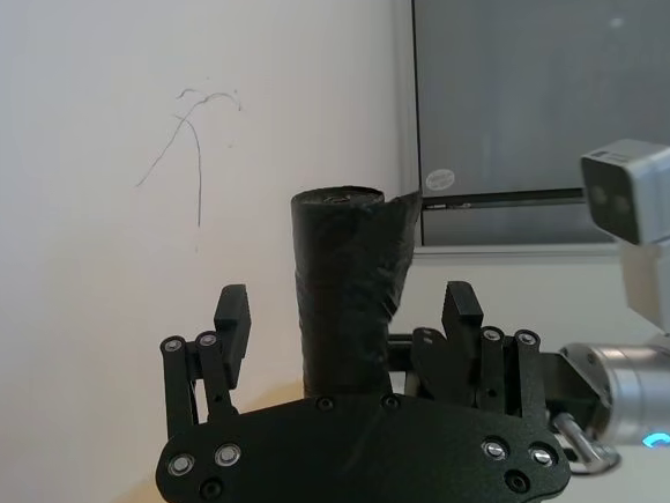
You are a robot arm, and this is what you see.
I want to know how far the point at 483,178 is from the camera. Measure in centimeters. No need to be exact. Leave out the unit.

115

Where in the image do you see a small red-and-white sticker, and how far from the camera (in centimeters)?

not in this picture

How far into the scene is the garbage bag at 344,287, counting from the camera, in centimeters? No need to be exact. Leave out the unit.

15

